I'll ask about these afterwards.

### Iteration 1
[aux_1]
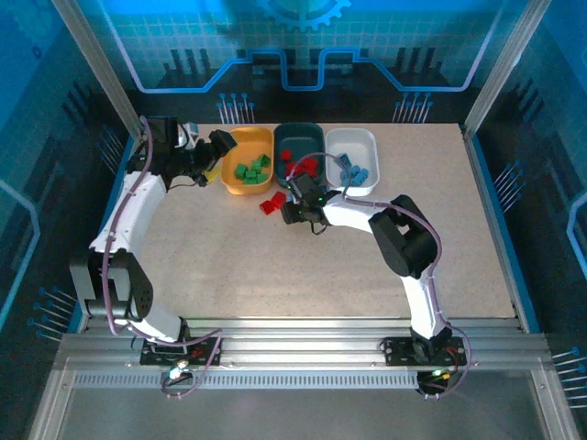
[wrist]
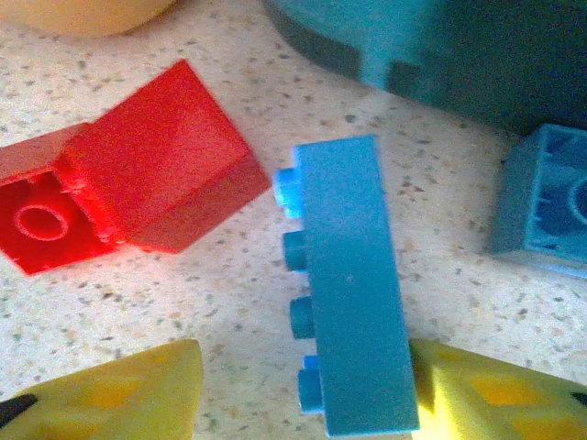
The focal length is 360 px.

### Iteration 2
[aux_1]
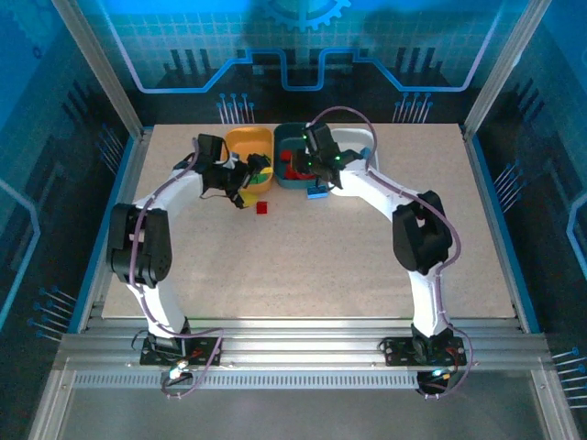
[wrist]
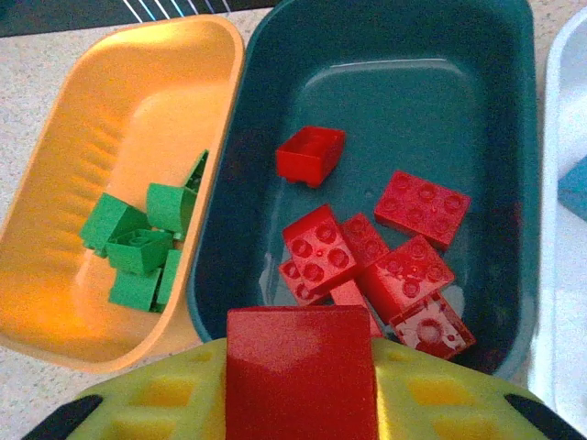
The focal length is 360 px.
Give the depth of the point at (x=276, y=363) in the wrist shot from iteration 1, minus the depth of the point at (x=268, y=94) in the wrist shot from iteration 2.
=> -145 millimetres
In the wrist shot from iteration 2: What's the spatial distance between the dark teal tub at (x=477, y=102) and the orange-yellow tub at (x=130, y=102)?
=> around 286 millimetres
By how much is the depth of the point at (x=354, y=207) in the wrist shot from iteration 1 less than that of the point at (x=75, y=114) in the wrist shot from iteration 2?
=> 210 millimetres
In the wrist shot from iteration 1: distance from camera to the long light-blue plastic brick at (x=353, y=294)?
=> around 76 millimetres
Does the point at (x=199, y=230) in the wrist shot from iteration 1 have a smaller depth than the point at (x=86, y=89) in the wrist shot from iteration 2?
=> yes
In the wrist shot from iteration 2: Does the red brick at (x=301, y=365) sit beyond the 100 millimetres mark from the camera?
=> no
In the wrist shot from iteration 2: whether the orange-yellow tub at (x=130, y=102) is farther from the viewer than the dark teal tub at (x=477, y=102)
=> yes
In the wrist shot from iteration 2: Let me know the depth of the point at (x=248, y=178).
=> around 239 millimetres
